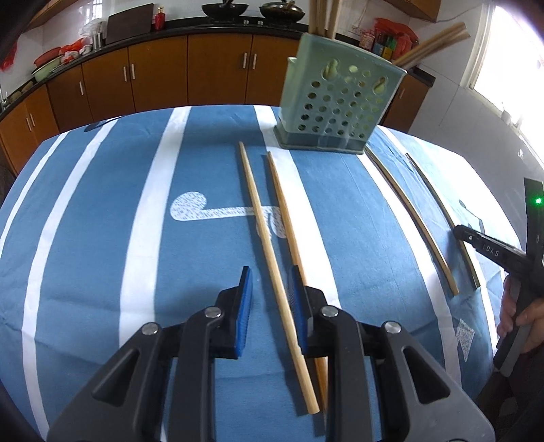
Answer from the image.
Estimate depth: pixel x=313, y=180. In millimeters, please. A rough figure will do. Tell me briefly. The distance between the lens and pixel x=313, y=180 is 219 mm.
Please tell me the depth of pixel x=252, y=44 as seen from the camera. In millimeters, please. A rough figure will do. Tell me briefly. Pixel x=252, y=44 lies at roughly 892 mm from the camera.
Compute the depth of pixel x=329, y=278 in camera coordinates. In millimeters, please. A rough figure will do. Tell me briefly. The range from the camera to pixel x=329, y=278 is 153 mm.
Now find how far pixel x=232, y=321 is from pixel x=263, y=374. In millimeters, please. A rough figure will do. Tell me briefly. The straight-line distance between pixel x=263, y=374 and pixel x=232, y=321 is 63 mm.
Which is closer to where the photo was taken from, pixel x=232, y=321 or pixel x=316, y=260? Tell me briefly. Checking pixel x=232, y=321 against pixel x=316, y=260, the one with less depth is pixel x=232, y=321.
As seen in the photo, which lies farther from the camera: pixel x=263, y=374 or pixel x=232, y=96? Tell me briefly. Ranking pixel x=263, y=374 and pixel x=232, y=96 by depth, the farther comes out as pixel x=232, y=96.
